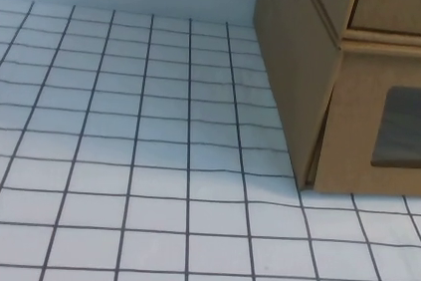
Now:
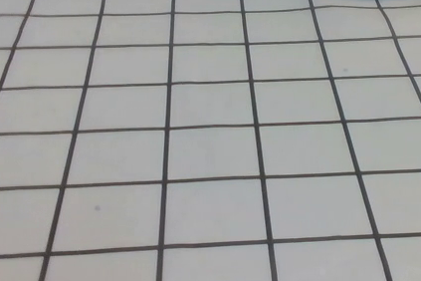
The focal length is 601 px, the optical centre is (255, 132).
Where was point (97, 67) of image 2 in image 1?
[56, 247]
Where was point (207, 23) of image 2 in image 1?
[156, 209]
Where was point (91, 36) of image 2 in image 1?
[54, 215]
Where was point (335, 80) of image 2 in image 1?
[257, 278]
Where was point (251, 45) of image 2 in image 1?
[191, 235]
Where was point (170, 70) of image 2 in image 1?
[119, 255]
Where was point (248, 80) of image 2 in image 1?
[184, 272]
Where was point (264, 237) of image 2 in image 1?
out of view
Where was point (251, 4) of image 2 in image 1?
[195, 192]
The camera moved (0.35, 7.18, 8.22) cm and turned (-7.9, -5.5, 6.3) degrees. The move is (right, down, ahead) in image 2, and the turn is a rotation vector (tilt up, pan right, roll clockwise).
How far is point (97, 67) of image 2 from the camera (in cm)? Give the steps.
Match in image 1: (56, 247)
Lens distortion: small
Corrected for the turn = (56, 247) rotated by (7.9, 5.5, -6.3) degrees = (130, 178)
Parallax in y = 178 - 67 = 111 px
Pixels from centre = 178 - 132 = 46 px
Depth = (focal length * move down - pixels from centre * move ahead) / parallax = (601 * 7.18 - 46 * 8.22) / 111 = (4315.18 - 378.12) / 111 = 3937.06 / 111 = 35.5 cm
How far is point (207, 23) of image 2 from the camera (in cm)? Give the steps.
Match in image 1: (156, 209)
Lens distortion: small
Corrected for the turn = (156, 209) rotated by (7.9, 5.5, -6.3) degrees = (219, 132)
Parallax in y = 132 - 23 = 109 px
Pixels from centre = 132 - 132 = 0 px
Depth = (focal length * move down - pixels from centre * move ahead) / parallax = (601 * 7.18 - 0 * 8.22) / 109 = (4315.18 - 0) / 109 = 4315.18 / 109 = 39.6 cm
